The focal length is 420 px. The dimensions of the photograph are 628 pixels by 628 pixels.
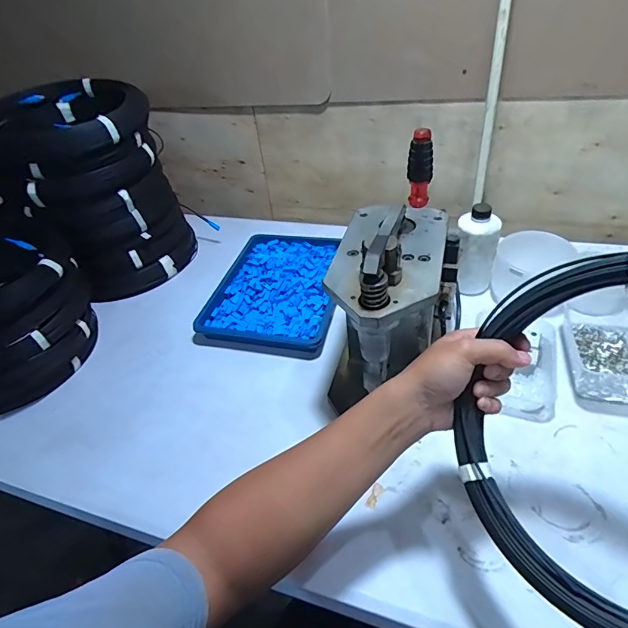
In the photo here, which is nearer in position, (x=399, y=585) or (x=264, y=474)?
(x=264, y=474)

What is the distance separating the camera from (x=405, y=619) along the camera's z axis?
42.5 cm

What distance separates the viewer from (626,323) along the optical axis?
67.6 cm

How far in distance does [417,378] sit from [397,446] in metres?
0.067

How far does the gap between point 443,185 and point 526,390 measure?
0.557 m

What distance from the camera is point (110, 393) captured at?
667 millimetres

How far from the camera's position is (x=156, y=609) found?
11.44 inches

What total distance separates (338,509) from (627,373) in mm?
496

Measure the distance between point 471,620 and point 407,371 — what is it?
26.1 cm

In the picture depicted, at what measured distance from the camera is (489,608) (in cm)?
42.2

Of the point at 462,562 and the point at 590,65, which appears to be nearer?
the point at 462,562

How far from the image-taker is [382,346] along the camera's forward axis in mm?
484

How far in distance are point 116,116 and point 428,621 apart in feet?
2.706

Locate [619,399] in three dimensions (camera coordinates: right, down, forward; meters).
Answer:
(0.426, 0.119, 0.588)

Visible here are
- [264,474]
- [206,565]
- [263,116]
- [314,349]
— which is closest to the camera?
[206,565]

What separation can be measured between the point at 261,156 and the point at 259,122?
79 millimetres

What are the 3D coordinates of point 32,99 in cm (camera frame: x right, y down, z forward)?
(-49.6, -37.9, 74.2)

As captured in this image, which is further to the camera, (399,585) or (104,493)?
(104,493)

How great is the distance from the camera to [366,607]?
1.426ft

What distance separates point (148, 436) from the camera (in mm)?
612

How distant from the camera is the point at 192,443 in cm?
61.1

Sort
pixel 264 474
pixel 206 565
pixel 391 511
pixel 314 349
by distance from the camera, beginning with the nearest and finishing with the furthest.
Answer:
1. pixel 206 565
2. pixel 264 474
3. pixel 391 511
4. pixel 314 349

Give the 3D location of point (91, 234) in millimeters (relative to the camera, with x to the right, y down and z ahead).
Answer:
(-408, -146, 773)
